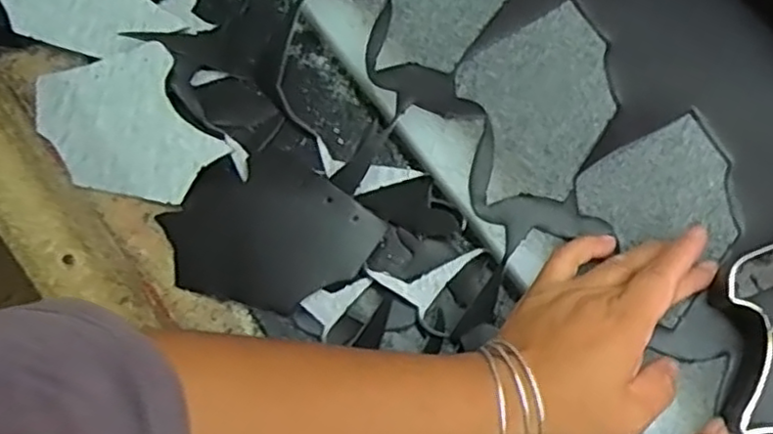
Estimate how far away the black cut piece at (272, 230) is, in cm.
43.6
